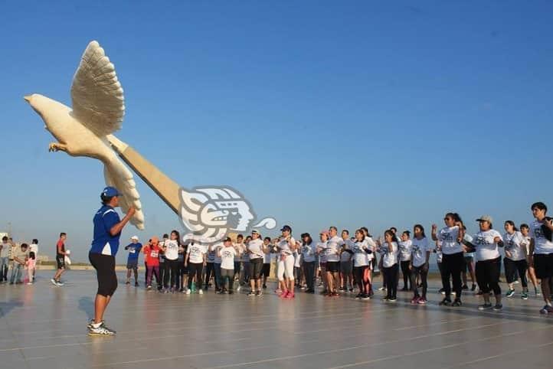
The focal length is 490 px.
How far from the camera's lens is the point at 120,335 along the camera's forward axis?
538 cm

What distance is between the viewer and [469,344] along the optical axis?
5.00 metres

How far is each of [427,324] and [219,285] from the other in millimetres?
6984

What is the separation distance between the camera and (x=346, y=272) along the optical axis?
486 inches

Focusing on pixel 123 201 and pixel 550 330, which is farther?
pixel 123 201

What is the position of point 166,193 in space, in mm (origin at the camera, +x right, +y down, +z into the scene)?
(-4278, 343, 19000)

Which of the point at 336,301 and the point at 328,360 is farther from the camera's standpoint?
the point at 336,301

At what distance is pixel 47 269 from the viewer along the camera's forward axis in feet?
87.8

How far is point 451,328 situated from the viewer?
613cm

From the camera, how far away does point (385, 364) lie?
13.2 feet

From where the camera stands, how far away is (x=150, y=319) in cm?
685

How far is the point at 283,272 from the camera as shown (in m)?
11.3

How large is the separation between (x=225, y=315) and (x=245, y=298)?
3247 millimetres

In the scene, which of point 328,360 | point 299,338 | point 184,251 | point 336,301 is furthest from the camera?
point 184,251

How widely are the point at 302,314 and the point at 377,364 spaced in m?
3.60

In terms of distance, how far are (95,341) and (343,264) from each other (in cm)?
829

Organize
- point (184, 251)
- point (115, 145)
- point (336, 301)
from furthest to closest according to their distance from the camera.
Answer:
point (115, 145) → point (184, 251) → point (336, 301)

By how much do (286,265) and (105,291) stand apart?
6160 millimetres

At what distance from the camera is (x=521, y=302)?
32.2ft

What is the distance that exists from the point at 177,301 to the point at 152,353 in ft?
18.3

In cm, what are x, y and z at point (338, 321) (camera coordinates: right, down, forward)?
(87, 190, 680)

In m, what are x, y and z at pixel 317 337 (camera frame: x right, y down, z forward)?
(0.45, 1.69, 5.40)

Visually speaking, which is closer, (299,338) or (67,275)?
(299,338)
